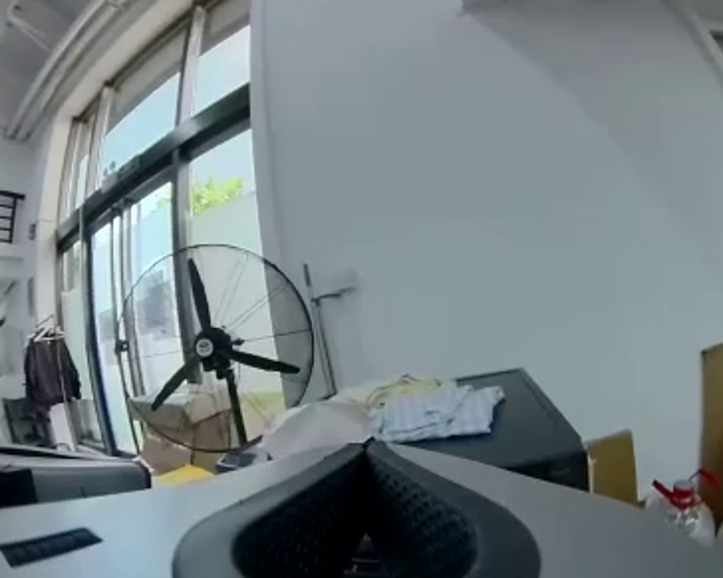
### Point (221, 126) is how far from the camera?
1.783 m

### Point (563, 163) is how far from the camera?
0.939 m

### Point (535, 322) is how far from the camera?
0.963 m

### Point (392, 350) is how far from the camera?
1.122 m

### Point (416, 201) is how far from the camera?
1.110 m

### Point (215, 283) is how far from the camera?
1.341 m

